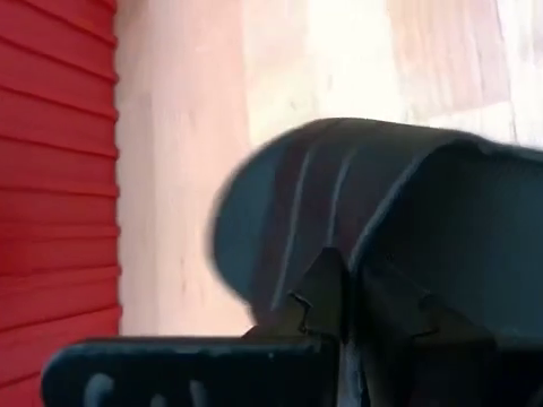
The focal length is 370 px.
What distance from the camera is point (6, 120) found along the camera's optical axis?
253 millimetres

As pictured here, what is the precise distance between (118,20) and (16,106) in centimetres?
13.1

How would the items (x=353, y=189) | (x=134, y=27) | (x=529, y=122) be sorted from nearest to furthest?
(x=353, y=189) → (x=529, y=122) → (x=134, y=27)

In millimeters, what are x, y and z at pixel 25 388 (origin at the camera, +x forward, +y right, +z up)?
(236, -150, -113)

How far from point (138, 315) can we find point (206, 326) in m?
0.068

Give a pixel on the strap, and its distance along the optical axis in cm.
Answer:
[365, 170], 10.7 cm

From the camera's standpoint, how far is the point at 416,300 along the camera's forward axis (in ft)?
0.232

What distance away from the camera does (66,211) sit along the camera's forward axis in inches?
10.78

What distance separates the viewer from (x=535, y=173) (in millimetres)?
127

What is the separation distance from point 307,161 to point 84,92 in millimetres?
238

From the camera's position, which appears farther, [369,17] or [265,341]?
[369,17]

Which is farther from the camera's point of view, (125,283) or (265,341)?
(125,283)

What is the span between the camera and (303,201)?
0.142 m

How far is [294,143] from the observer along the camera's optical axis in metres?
0.161

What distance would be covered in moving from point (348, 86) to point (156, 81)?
7.07 inches

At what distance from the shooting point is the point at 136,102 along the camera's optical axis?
314 mm

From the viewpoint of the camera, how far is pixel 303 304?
0.070 meters

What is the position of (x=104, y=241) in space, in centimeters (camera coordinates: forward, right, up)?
(29.2, -12.7, -2.9)
